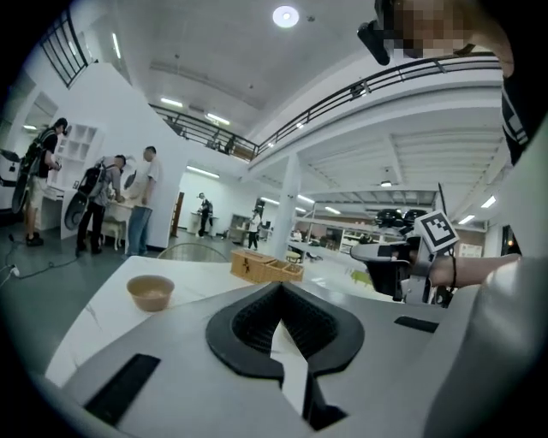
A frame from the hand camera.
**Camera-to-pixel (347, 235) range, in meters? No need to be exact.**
Somewhere near 6.2 m.

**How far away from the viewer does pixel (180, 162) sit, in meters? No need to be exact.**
Approximately 2.0 m.

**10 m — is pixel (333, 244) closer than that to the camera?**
Yes

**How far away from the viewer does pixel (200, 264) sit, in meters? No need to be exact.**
Looks like 0.5 m.

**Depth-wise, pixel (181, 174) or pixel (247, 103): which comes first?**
That's pixel (181, 174).

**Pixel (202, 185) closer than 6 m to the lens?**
Yes

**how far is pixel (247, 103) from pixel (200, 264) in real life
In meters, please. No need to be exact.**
It comes to 6.9 m.

